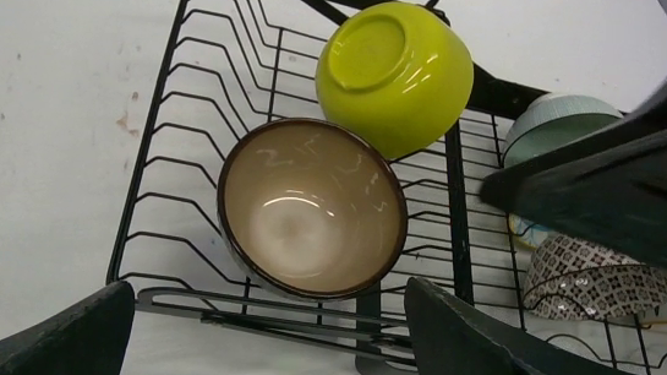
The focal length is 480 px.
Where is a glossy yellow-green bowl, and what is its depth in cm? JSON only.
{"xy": [395, 74], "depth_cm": 28.5}
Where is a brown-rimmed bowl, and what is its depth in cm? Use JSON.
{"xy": [311, 208], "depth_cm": 29.9}
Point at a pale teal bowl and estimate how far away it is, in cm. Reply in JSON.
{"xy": [558, 119], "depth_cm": 41.3}
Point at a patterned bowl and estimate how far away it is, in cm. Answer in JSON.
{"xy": [595, 282], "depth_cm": 38.5}
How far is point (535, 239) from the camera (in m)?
0.435
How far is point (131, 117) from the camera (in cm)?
41.1
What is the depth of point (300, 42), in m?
0.499
